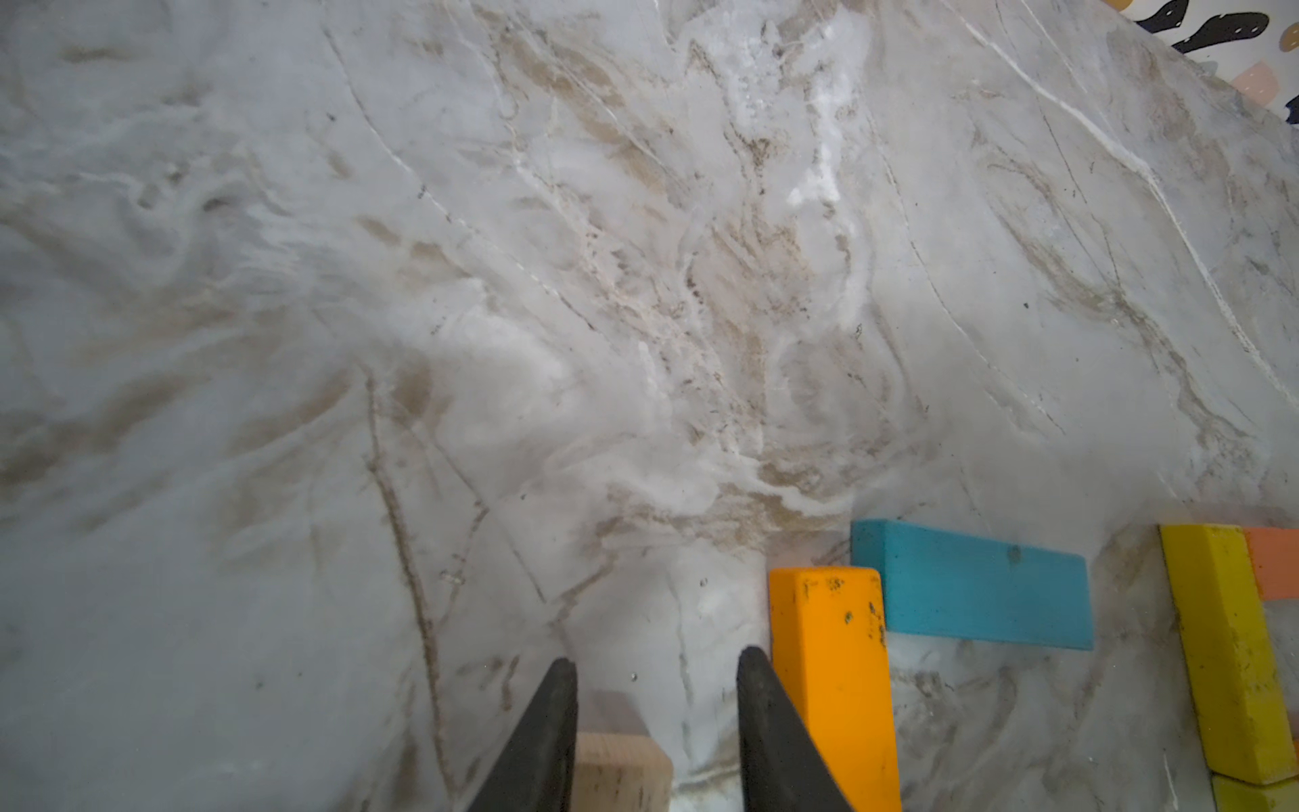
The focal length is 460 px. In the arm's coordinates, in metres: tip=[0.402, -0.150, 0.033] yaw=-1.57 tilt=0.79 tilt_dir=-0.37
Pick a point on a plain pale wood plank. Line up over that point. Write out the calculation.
Plain pale wood plank: at (618, 774)
Going straight down, the gripper lands at: (612, 656)
Error right in the image ≈ -0.001 m
Error up in the image ≈ -0.022 m
Image right, in the arm's axes = (cos(yaw), sin(yaw)) = (cos(-1.57), sin(-1.57)) = (0.001, -1.000)
Image up, in the arm's axes = (-sin(yaw), cos(yaw)) = (1.000, 0.001)
Move = error right × image right + error up × image up = -0.001 × (0.001, -1.000) + (-0.022) × (1.000, 0.001) = (-0.022, 0.001) m
Target = tip + move = (0.402, -0.150) + (-0.022, 0.001) = (0.380, -0.149) m
Distance to move = √((-0.022)² + 0.001²) = 0.022 m
Already lined up (within 0.02 m)? 0.022 ≥ 0.02, so no
